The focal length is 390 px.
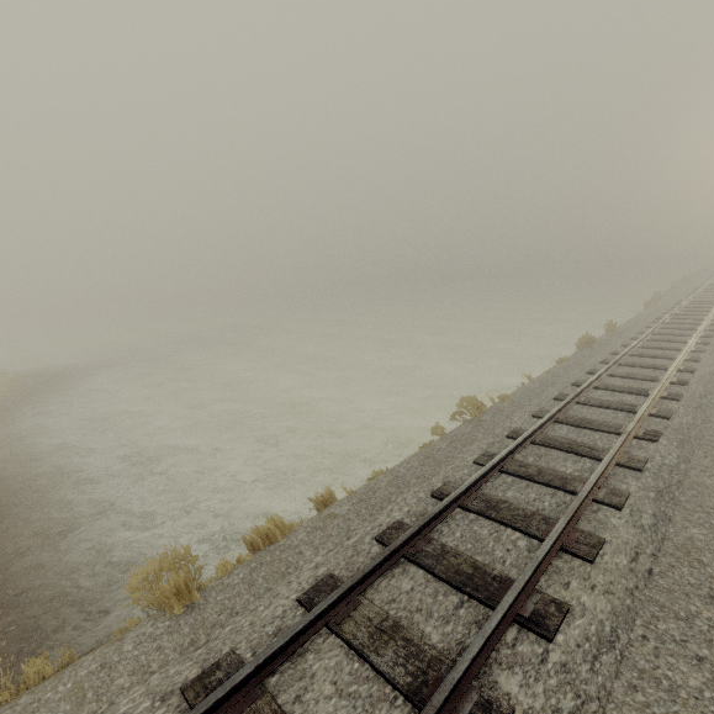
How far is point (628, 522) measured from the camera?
5.60m

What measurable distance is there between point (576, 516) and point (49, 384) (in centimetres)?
2387

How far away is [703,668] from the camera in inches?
146

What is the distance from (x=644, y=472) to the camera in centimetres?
677

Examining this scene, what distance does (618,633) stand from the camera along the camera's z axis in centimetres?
409

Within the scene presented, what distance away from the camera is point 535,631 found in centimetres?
405

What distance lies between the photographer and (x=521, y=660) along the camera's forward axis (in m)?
3.81

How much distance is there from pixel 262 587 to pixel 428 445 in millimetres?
5069

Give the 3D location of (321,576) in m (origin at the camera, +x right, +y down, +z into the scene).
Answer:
(-0.47, 2.91, 5.14)

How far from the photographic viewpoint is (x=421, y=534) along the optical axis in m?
5.63

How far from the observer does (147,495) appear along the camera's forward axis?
916cm

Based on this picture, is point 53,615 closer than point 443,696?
No

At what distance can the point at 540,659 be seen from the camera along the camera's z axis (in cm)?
382

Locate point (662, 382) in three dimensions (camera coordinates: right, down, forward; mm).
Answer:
(8135, 704, 10310)

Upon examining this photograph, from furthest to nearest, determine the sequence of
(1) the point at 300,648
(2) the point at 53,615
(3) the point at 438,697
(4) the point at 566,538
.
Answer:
(2) the point at 53,615, (4) the point at 566,538, (1) the point at 300,648, (3) the point at 438,697

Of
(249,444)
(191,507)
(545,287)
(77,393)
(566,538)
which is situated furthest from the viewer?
(545,287)

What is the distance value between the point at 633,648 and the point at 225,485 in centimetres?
812

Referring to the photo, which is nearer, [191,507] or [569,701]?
[569,701]

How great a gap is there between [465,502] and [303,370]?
14.5 meters

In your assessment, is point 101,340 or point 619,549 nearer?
point 619,549

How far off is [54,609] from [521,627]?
6691mm

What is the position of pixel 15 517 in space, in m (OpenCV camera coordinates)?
(-7.35, 3.47, 8.56)
